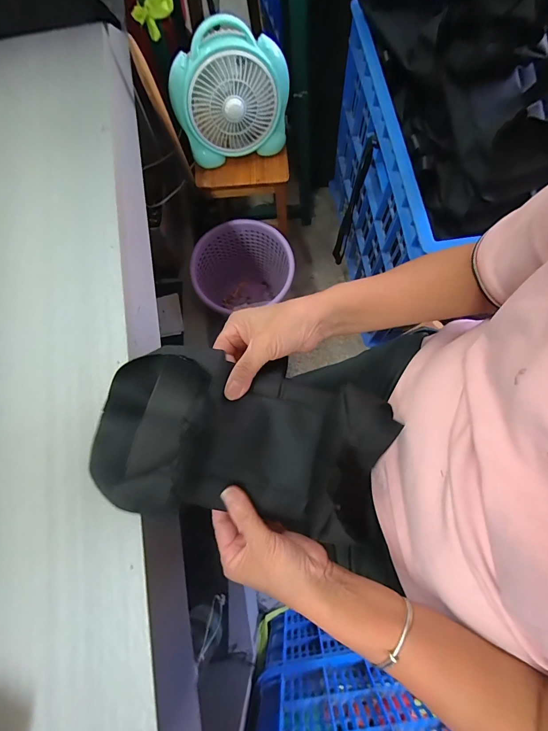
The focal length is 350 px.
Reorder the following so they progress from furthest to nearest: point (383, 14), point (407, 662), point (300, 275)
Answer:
1. point (300, 275)
2. point (383, 14)
3. point (407, 662)

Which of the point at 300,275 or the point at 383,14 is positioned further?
the point at 300,275

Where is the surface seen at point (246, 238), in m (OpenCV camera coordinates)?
(-0.079, -0.364, 1.002)

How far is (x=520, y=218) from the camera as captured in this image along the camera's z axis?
0.285m

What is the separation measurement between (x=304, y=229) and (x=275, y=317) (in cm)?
99.9

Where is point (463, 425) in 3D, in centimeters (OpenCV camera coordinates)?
(16.7, 5.3, 30.8)

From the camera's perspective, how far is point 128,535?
13.30 inches

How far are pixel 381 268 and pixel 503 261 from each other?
1.834ft

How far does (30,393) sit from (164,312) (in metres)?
0.606

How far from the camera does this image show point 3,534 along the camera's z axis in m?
0.347

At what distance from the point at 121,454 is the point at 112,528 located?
77mm

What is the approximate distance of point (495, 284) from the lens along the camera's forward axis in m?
0.317

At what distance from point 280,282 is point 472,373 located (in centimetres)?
87.1

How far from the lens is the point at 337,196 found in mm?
1113

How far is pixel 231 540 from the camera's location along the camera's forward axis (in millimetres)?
335

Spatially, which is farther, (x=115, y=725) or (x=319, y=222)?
(x=319, y=222)

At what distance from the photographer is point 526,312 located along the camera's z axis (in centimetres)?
25.2

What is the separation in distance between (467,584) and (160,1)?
3.250 feet

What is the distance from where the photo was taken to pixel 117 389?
0.314 meters

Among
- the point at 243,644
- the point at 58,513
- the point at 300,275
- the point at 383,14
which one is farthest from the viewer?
the point at 300,275

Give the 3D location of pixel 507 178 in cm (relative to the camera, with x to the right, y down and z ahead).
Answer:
(37.3, -29.9, 56.1)

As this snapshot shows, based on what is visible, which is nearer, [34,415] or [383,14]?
[34,415]

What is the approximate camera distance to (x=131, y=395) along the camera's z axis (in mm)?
318
